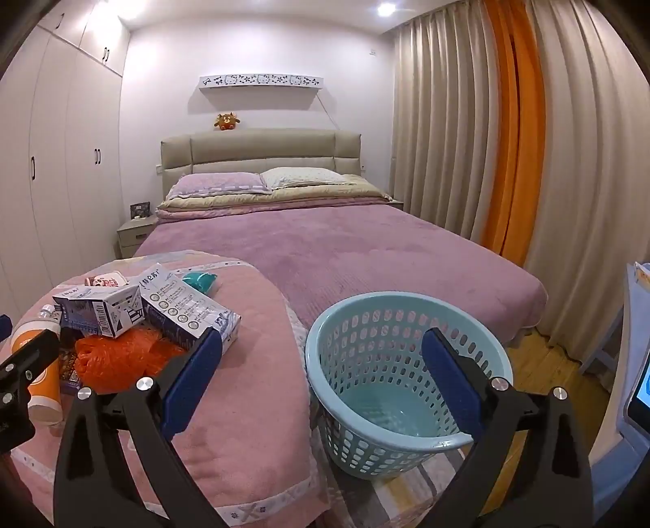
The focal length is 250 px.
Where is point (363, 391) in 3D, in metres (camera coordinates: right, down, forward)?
(0.069, 0.227, 0.403)

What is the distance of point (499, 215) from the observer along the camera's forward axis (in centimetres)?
138.9

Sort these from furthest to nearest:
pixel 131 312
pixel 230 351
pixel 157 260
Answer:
pixel 157 260 > pixel 230 351 > pixel 131 312

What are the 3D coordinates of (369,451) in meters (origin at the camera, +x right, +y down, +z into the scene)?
(0.047, 0.199, 0.209)

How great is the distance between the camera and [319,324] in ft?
0.997

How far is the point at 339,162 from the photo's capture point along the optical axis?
219.3 cm

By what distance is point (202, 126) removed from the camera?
177.1cm

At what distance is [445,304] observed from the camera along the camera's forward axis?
1.148 feet

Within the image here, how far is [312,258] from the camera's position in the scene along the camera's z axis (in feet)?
2.959

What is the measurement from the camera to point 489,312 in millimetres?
638

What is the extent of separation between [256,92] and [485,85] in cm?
189.1

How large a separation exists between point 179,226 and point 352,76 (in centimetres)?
215.9

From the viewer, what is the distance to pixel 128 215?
5.856 feet

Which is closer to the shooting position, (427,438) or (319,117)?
(427,438)

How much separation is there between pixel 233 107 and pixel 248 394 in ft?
7.619

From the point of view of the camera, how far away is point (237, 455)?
14.1 cm

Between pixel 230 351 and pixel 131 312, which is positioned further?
pixel 230 351

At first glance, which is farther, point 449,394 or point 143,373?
point 143,373

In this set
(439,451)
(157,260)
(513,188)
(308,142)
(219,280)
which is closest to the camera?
(439,451)

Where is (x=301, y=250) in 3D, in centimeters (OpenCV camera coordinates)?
(-9.2, -5.2, 96.2)

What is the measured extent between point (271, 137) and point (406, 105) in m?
1.357

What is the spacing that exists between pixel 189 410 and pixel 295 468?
0.442 feet

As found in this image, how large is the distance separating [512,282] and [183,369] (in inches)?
41.05
